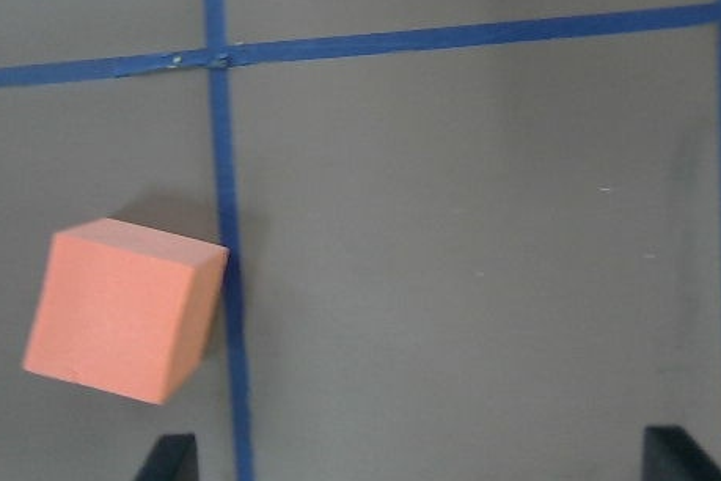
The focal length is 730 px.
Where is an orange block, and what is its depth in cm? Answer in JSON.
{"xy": [126, 312], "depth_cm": 29.9}
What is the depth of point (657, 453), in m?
0.138
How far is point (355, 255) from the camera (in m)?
0.356
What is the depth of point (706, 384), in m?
0.354
